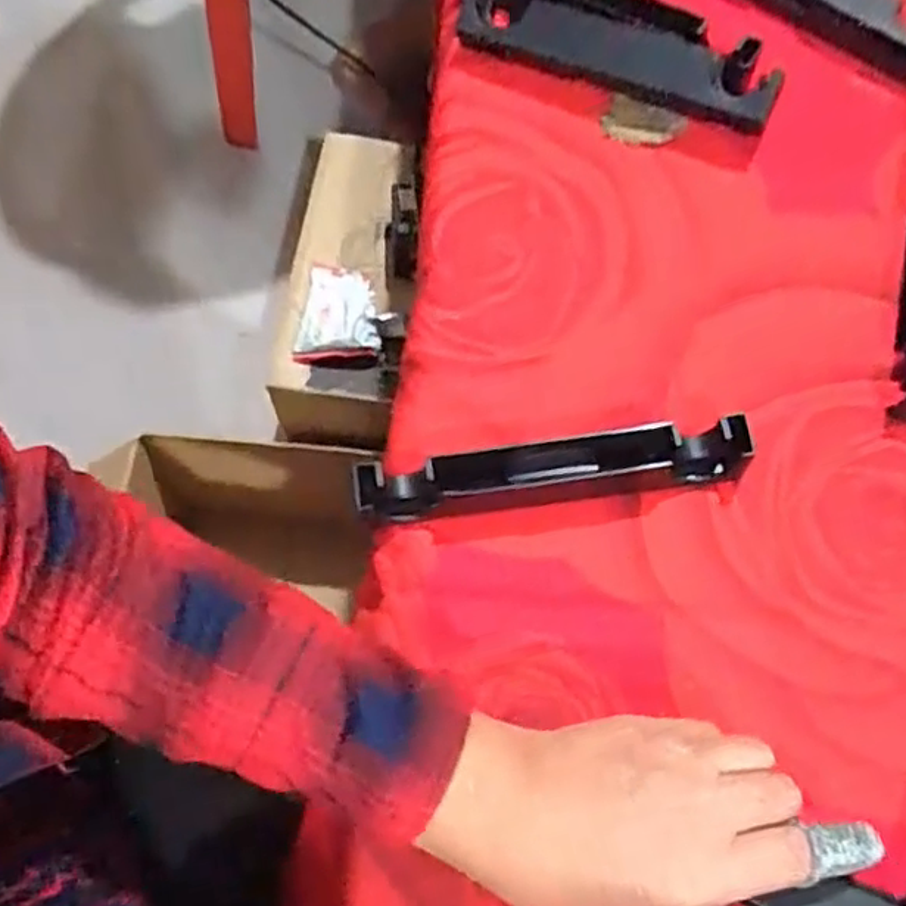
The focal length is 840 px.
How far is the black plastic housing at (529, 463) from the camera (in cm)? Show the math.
Endpoints: (355, 495), (753, 445)
Actual size ≈ 20.3 cm
Size in pixels = √((753 − 355)² + (495 − 445)²) = 401 px
Distance from the camera = focal length × actual size / size in pixels = 840 × 20.3 / 401 = 42.5 cm
